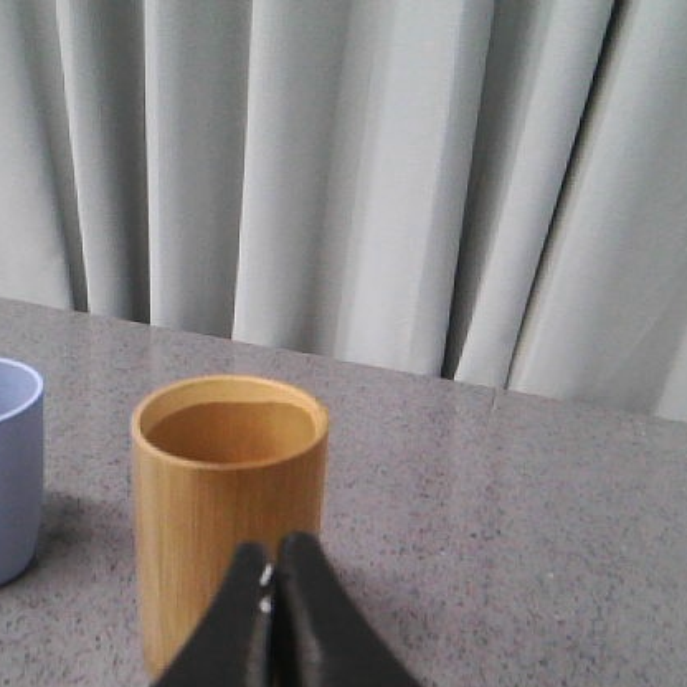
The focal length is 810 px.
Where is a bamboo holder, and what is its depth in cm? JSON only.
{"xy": [230, 446], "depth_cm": 38.0}
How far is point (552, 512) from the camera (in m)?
0.51
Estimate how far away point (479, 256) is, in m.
0.65
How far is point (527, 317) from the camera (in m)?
0.65
